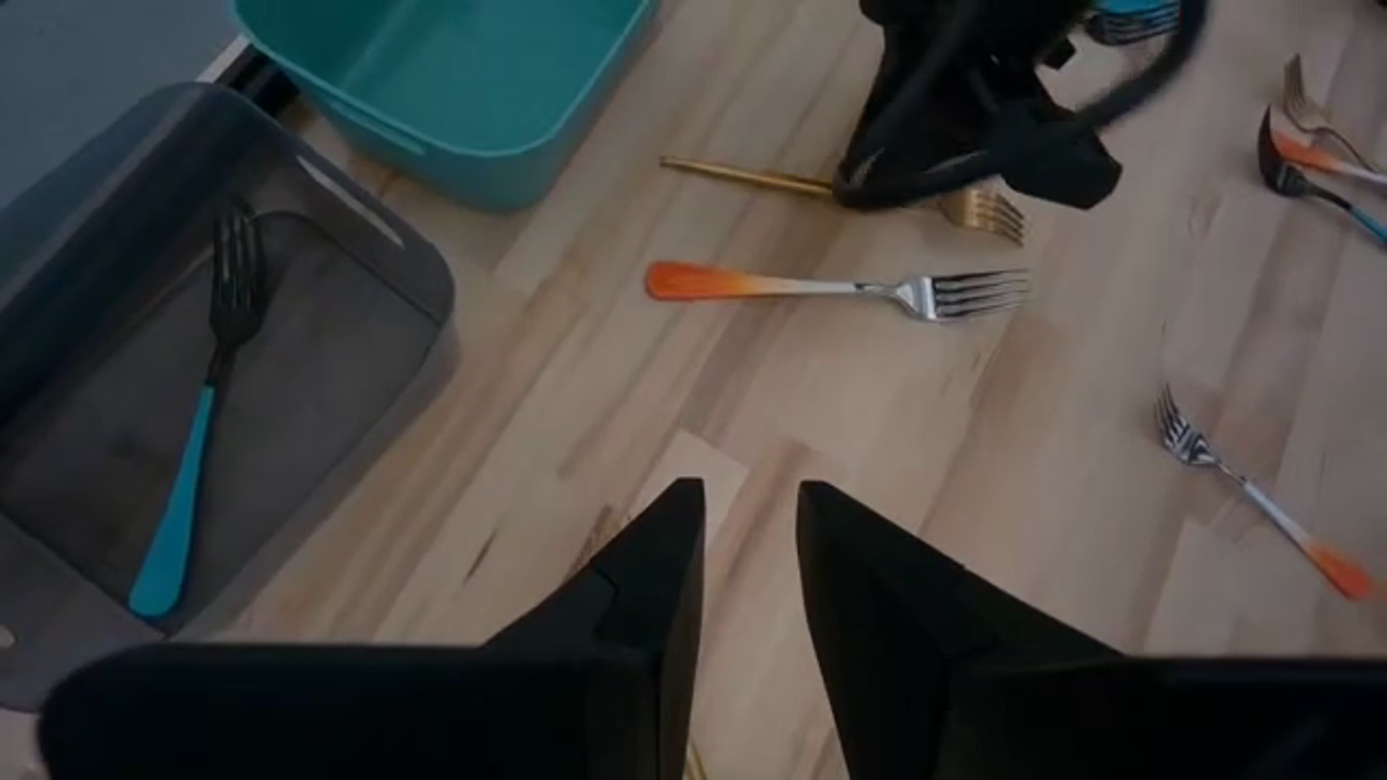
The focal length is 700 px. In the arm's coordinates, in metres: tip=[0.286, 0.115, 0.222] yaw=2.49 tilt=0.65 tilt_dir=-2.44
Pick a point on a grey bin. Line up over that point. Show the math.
Grey bin: pixel (131, 412)
Going straight down, the gripper lands at: (643, 572)
Offset right in the image ≈ -0.227 m
Offset up in the image ≈ 0.065 m
Image right, in the arm's axes = (cos(yaw), sin(yaw)) = (cos(2.49), sin(2.49)) = (-0.795, 0.606)
Image up, in the arm's axes = (-sin(yaw), cos(yaw)) = (-0.606, -0.795)
Move = offset right * image right + offset up * image up = -0.227 * (-0.795, 0.606) + 0.065 * (-0.606, -0.795) = (0.141, -0.189) m
Goal = tip + move = (0.286, 0.115) + (0.141, -0.189) = (0.427, -0.074) m
Length of the move = sqrt(0.141^2 + (-0.189)^2) = 0.236 m
Lined up before moving (within 0.02 m)? 0.236 >= 0.02, so no
